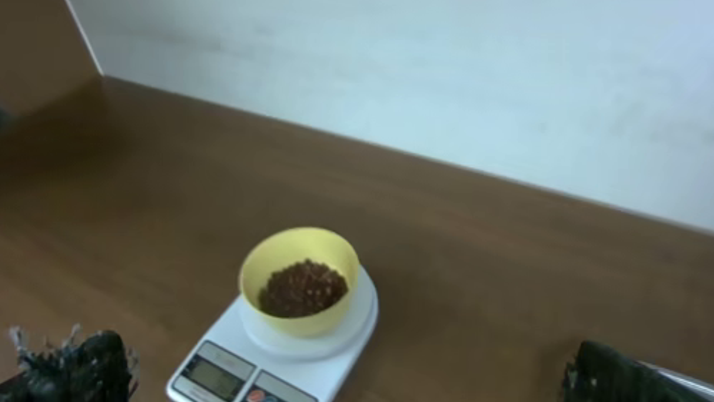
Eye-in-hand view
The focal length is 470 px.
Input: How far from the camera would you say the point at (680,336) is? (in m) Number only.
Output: 0.49
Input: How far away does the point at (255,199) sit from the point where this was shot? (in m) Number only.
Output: 0.69
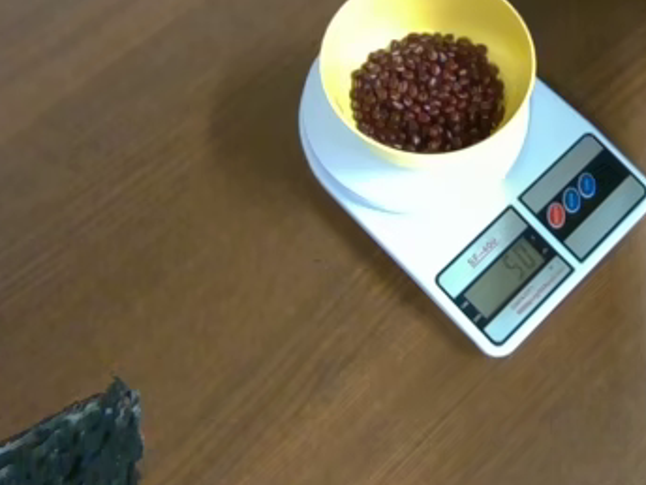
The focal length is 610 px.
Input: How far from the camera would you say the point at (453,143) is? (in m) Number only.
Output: 0.35
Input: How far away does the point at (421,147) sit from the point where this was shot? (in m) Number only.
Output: 0.35
